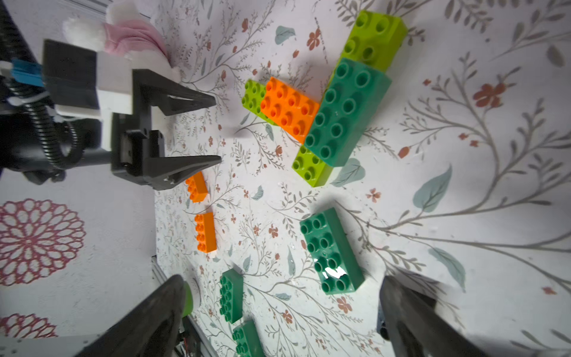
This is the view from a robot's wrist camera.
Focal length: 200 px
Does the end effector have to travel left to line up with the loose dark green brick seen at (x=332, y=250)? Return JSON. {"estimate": false}
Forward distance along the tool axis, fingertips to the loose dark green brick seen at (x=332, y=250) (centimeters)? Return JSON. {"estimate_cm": 6.5}
